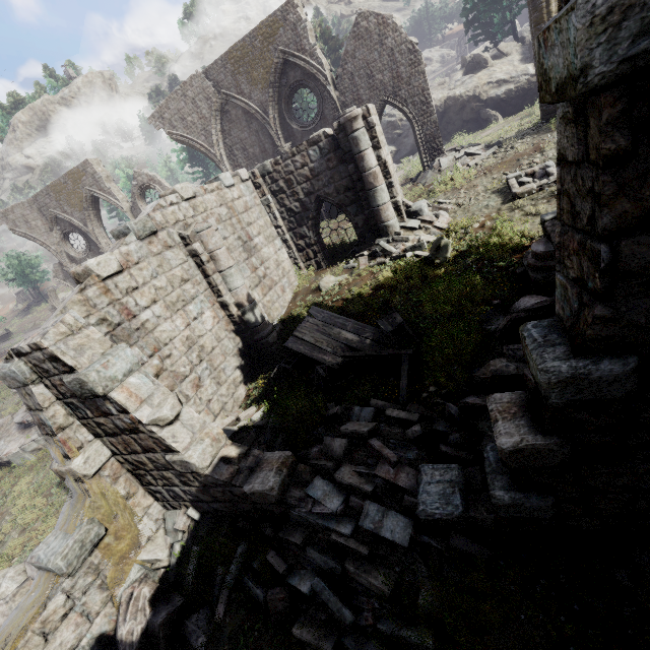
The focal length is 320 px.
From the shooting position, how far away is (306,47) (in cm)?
1541

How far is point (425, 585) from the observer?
161 inches

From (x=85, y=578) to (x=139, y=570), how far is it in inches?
34.4

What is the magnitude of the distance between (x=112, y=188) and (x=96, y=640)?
958 inches

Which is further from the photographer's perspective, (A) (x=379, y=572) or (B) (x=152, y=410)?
(B) (x=152, y=410)

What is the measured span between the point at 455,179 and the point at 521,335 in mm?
12590

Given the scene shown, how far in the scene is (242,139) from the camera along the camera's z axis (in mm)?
18891

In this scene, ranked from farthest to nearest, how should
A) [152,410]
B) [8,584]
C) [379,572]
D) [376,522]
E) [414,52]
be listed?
[414,52]
[8,584]
[152,410]
[376,522]
[379,572]

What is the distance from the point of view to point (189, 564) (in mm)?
6039

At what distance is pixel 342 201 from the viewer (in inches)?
487

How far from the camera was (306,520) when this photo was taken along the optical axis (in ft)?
17.5

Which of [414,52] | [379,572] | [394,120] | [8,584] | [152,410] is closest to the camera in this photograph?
[379,572]

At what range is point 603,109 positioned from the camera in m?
1.86

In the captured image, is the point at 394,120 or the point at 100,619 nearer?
the point at 100,619

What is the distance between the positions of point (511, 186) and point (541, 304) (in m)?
6.51

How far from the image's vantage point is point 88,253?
81.4 ft

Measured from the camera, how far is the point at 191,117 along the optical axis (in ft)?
61.6

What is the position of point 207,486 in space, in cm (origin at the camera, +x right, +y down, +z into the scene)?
(-213, 294, 591)

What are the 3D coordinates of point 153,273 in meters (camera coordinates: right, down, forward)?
(-4.18, -1.25, 7.93)

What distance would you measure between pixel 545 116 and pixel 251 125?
1448cm

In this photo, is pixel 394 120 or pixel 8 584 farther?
pixel 394 120

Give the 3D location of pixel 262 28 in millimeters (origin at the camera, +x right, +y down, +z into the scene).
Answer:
(-3001, -14226, 15617)

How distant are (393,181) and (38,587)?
13.1 meters
